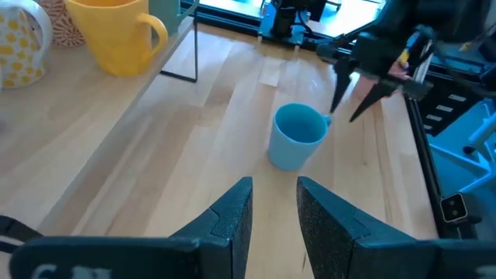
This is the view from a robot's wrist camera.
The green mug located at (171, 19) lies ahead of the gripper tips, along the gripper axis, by 33 cm.
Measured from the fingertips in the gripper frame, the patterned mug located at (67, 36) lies 26 cm to the left, 8 cm up and 27 cm forward.
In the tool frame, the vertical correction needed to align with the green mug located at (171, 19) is 10 cm up.
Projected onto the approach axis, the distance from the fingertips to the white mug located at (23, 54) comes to 20 cm.
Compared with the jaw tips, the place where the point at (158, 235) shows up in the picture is lower.
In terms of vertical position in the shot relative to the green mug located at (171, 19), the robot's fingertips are further down.
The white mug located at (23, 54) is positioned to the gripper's left.
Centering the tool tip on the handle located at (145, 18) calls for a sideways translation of 13 cm to the left.
